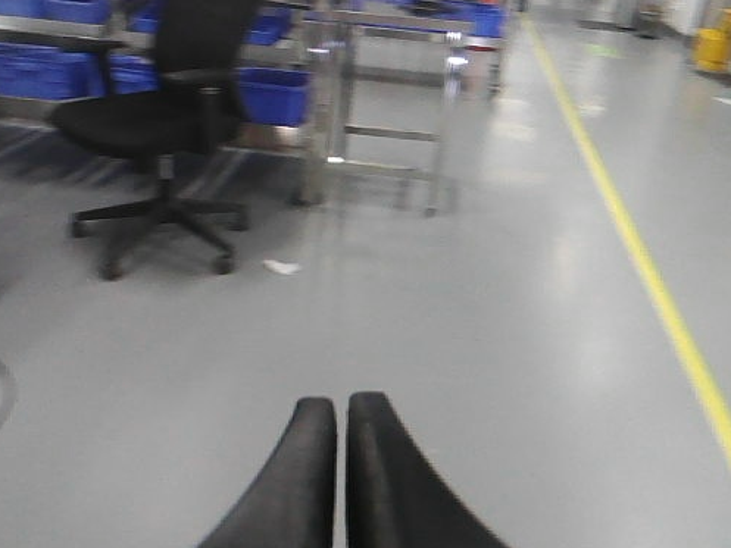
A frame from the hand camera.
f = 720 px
Give the pixel coordinates of the office chair. column 174, row 105
Is point column 180, row 246 at less than 10 feet from the camera? Yes
